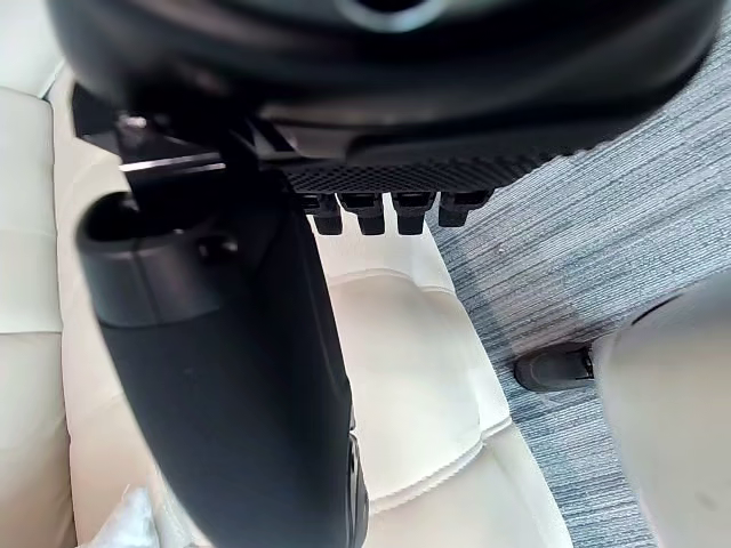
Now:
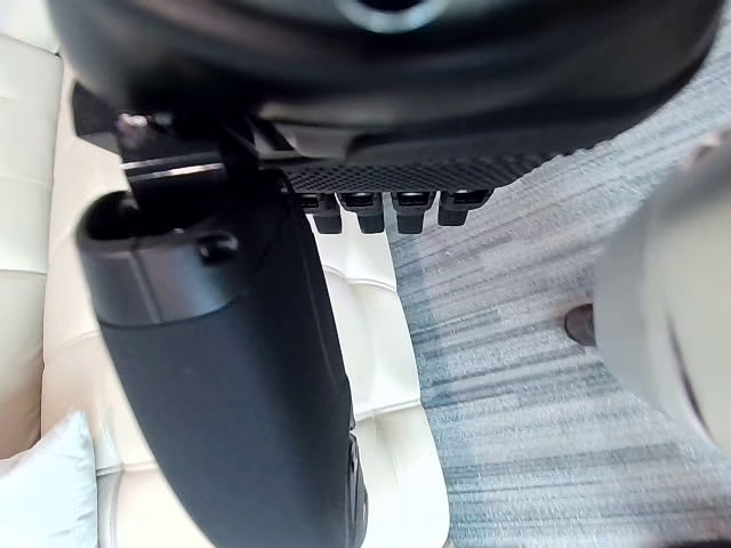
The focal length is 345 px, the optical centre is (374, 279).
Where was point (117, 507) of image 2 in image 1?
out of view
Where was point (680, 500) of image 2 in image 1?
out of view
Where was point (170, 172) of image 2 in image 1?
moved
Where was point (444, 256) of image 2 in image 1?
[497, 253]
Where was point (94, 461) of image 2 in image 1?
[158, 545]
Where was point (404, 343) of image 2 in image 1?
[480, 352]
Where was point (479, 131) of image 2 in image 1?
on the gripper
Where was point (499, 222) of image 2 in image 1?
[555, 207]
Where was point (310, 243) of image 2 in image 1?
on the gripper
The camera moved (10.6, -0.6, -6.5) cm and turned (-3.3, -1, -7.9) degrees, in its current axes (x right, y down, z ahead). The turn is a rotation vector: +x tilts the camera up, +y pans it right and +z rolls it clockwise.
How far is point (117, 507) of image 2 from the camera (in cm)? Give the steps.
Same point in image 1: out of view, so can't triangulate
Depth ≈ 39.2 cm
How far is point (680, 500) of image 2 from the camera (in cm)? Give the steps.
Same point in image 1: out of view, so can't triangulate
Depth ≈ 47.8 cm
